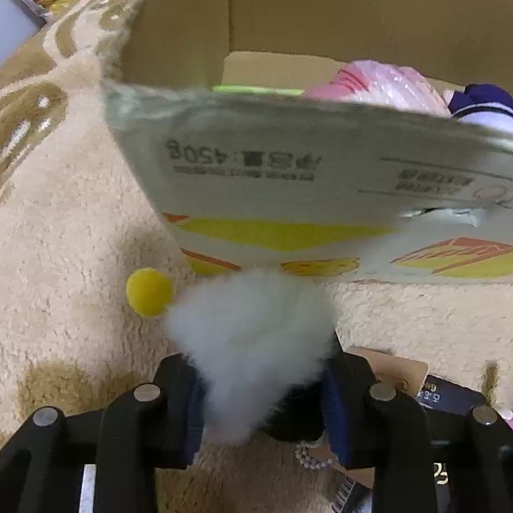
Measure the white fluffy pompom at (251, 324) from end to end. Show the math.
Actual span ≈ 3.9 cm
Edge pixels: (233, 275), (280, 399)
Span in pixels = √((280 − 233)² + (399 − 275)²) = 133 px
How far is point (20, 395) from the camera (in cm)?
11.7
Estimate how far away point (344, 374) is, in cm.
8.6
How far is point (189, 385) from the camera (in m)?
0.081
